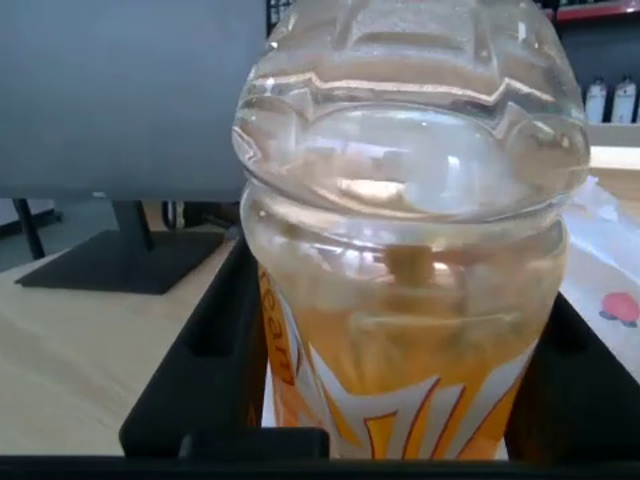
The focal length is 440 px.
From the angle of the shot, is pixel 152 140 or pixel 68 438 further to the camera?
pixel 152 140

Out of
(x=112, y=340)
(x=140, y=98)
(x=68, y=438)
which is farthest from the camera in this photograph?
(x=140, y=98)

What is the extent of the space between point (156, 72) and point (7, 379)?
0.412m

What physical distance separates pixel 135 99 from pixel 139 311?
295 mm

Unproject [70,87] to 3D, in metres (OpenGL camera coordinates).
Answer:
(-0.353, 0.216, -0.630)

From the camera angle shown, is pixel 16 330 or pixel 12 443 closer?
pixel 12 443

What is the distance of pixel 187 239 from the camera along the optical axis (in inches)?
29.69

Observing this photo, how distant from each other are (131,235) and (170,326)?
9.78 inches

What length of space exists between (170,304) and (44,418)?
0.193 m

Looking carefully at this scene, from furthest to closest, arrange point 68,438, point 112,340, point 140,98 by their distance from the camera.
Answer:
1. point 140,98
2. point 112,340
3. point 68,438

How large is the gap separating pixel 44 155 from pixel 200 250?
0.264 meters

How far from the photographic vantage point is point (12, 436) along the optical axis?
0.393 m

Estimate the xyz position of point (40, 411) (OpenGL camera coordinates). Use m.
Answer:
(-0.261, -0.160, -0.418)

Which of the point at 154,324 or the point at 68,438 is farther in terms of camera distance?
the point at 154,324

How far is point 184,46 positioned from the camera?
585 millimetres

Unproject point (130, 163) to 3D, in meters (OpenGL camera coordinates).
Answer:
(-0.275, 0.111, -0.645)

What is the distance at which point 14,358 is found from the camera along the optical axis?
1.653 feet

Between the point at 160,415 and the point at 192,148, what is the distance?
0.582 meters

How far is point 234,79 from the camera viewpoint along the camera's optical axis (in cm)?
57.5

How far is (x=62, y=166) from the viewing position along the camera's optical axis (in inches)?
26.31

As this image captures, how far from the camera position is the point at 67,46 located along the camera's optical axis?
0.608 m

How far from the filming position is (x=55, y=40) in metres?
0.605

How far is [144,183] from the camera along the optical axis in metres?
0.645
